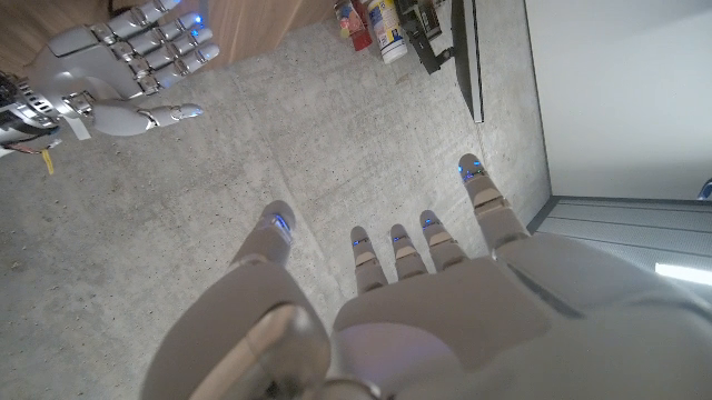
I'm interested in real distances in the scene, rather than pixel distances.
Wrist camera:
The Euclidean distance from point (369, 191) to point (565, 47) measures 1.74 m.
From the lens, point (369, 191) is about 1.13 m away.
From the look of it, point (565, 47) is 1.67 m from the camera.
